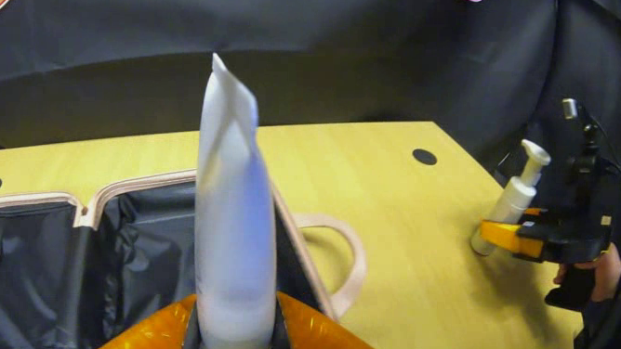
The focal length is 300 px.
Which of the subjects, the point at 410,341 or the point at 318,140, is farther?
the point at 318,140

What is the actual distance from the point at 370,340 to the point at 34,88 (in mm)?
658

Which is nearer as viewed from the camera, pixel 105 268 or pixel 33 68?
pixel 105 268

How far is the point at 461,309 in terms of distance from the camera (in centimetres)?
30.2

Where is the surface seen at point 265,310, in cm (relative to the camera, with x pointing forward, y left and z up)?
(10.2, 1.5, -6.0)

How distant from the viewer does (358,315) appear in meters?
0.286

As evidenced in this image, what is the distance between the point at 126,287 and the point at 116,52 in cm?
39.1

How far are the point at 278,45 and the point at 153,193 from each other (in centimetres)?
32.3

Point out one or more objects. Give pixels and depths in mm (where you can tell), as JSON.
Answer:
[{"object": "suitcase", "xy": [20, 279], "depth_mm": 170}, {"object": "white pump bottle", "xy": [513, 196]}, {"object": "wooden worktop", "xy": [392, 205], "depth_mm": 442}, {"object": "white tube", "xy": [232, 225], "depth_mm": 90}]

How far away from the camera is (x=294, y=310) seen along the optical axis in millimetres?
124

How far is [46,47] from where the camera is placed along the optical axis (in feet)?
0.944

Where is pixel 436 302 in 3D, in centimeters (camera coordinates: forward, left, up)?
(31.0, -16.5, -17.4)

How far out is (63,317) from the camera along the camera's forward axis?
14.3 cm

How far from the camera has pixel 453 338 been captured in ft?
0.879

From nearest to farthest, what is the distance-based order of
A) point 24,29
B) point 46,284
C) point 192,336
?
point 192,336, point 46,284, point 24,29

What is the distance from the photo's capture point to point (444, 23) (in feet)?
1.569

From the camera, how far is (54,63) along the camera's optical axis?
0.312 meters
